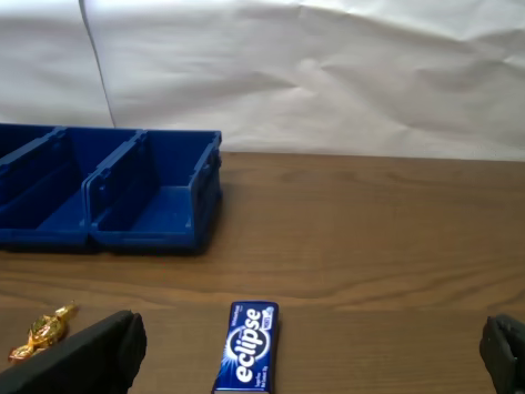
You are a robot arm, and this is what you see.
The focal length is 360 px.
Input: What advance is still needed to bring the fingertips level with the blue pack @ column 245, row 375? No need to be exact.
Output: The blue pack @ column 245, row 375 is 8 centimeters ahead.
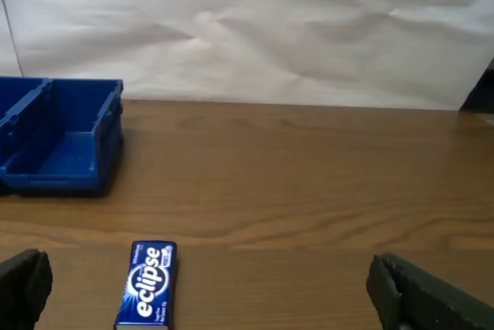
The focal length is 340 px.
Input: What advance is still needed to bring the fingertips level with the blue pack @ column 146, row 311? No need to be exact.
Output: The blue pack @ column 146, row 311 is 8 centimeters ahead.
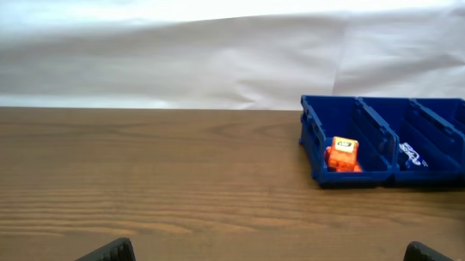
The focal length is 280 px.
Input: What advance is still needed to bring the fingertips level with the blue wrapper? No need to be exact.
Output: The blue wrapper is 30 centimeters ahead.
